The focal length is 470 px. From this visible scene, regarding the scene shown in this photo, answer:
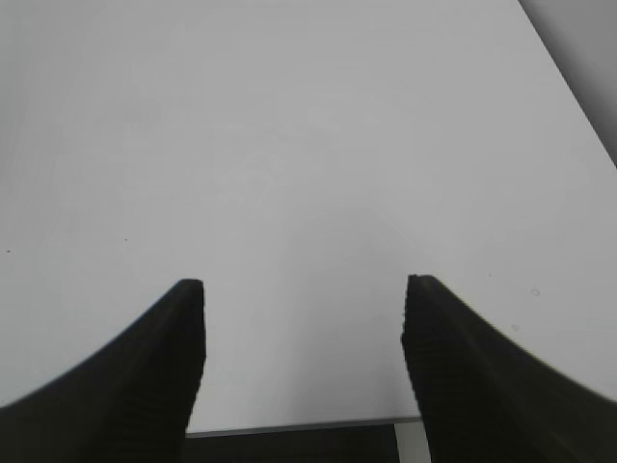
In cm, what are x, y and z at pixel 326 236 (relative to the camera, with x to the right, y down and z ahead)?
(1.3, 2.0, 40.4)

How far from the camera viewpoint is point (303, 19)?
1.929 ft

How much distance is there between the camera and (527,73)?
0.531m

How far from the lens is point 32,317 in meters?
0.362

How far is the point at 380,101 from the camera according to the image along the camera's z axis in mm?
503

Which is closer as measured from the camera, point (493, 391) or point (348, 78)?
point (493, 391)

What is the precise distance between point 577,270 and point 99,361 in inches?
15.64

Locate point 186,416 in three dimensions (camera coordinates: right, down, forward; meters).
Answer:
(-0.027, 0.045, 0.105)

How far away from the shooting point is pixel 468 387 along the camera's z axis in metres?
0.081

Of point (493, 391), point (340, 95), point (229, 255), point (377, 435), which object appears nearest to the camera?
point (493, 391)

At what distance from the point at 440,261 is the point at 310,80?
252 mm

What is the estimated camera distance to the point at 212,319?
0.360 meters

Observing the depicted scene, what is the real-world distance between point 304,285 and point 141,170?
195 millimetres

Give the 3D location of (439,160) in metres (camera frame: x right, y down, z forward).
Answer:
(0.123, -0.051, 0.456)

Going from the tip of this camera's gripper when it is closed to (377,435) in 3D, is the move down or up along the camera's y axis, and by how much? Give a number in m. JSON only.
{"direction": "down", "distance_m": 0.122}

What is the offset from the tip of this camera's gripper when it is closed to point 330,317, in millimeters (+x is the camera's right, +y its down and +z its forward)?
(16, 54, 241)

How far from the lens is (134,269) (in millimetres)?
385

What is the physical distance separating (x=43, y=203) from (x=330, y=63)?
327 millimetres

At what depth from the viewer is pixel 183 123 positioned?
48.2cm

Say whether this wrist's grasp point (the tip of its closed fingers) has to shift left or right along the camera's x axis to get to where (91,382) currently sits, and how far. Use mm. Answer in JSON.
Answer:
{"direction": "left", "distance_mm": 33}

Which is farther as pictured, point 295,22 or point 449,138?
point 295,22

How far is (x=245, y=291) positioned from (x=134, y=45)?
349mm

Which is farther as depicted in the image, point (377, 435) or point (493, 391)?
point (377, 435)

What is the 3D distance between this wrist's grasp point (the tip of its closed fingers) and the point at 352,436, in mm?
232

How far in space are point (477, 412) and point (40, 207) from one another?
437 millimetres

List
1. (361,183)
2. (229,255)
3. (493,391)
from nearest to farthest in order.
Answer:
(493,391), (229,255), (361,183)

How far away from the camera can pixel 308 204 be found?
0.424 m
